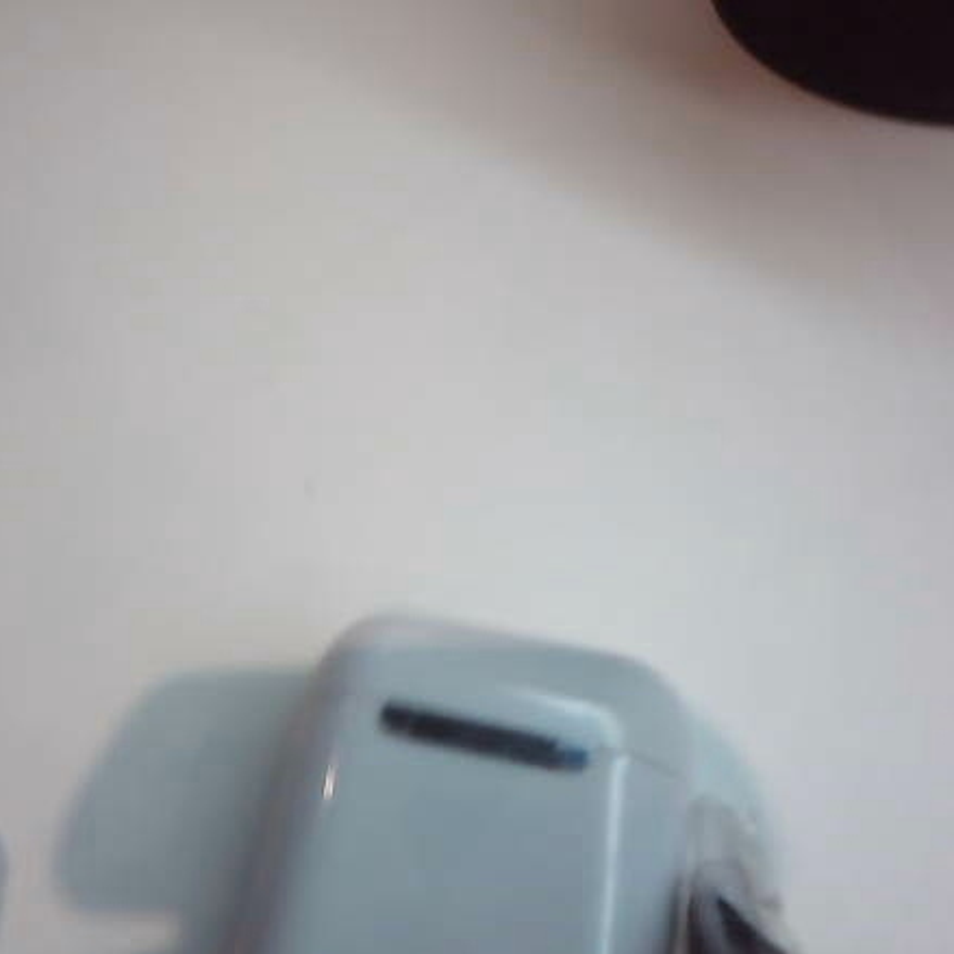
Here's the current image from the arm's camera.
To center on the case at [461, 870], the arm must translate right.
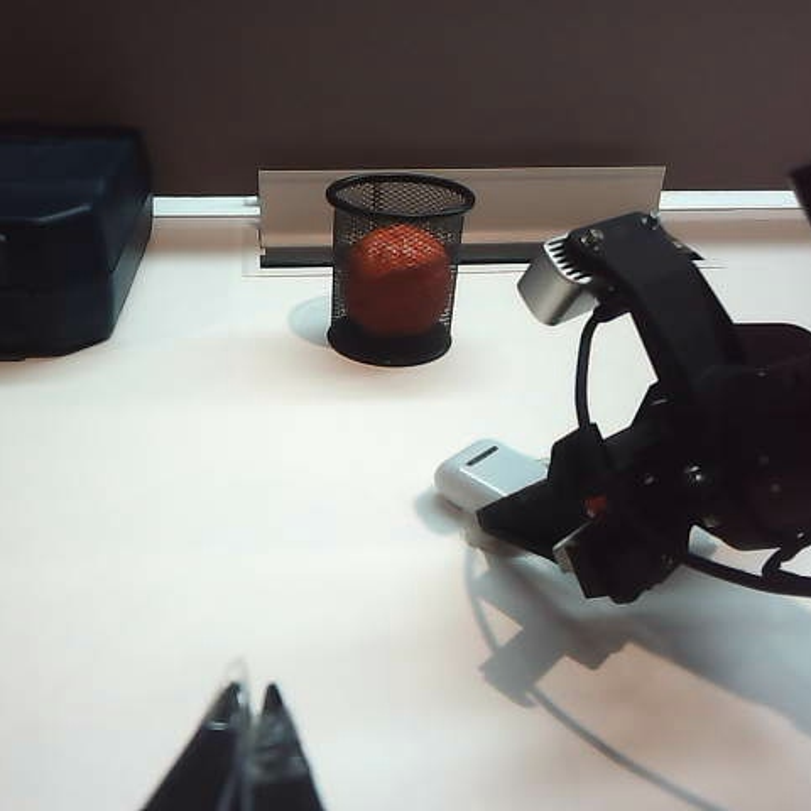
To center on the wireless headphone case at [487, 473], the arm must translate right.
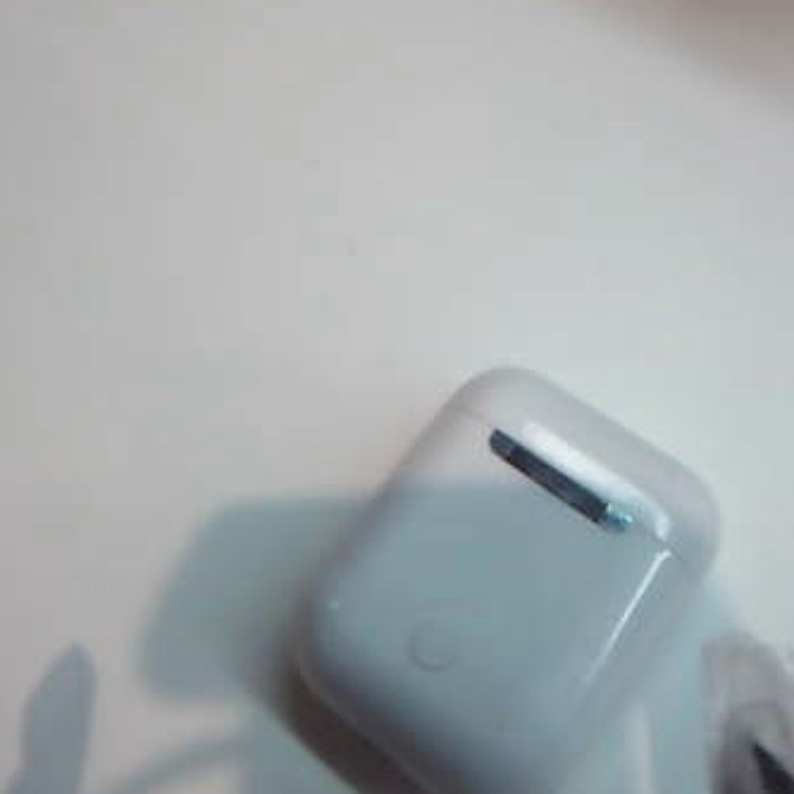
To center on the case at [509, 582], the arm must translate right.
